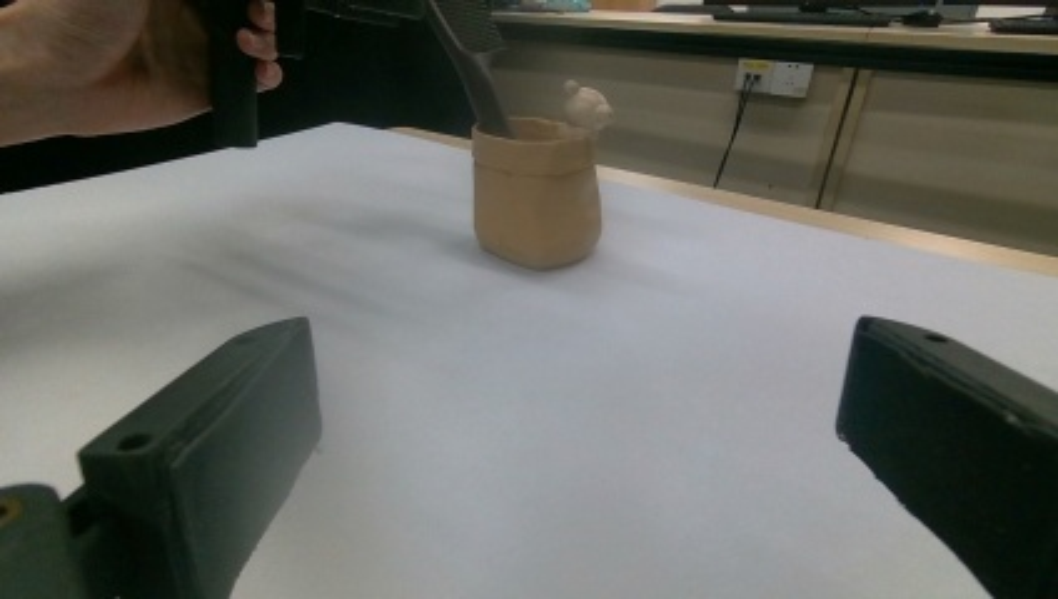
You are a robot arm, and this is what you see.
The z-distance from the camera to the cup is 31.4 centimeters.
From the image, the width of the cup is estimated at 7.5 centimeters.
